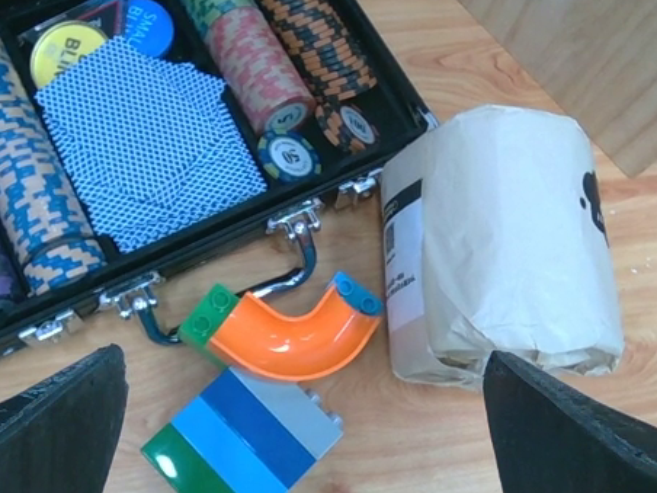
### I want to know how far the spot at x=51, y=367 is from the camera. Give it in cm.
32.9 centimeters

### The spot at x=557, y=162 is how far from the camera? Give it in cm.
29.6 centimeters

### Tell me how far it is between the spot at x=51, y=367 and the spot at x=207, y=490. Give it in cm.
11.2 centimeters

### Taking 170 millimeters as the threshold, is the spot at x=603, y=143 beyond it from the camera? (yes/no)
yes

